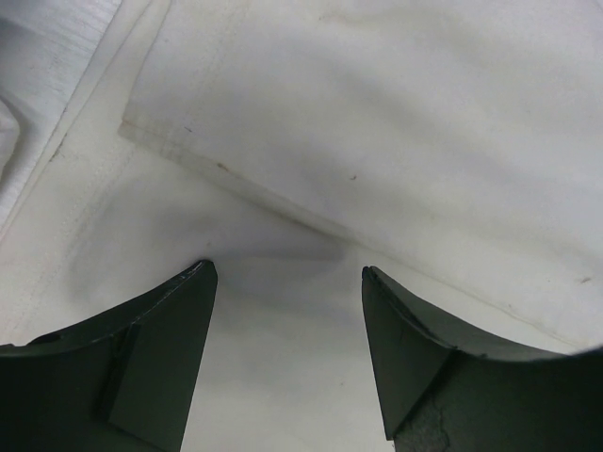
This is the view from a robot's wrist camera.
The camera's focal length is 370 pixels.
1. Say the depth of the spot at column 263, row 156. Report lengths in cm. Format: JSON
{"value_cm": 14.3}
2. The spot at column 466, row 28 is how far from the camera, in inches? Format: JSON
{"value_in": 5.6}
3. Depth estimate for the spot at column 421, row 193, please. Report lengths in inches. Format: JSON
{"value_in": 6.3}
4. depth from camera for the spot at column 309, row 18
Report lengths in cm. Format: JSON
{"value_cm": 13.0}
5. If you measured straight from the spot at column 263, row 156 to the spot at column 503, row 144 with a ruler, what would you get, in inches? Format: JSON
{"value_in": 4.1}
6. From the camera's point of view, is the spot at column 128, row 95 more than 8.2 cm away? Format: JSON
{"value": true}
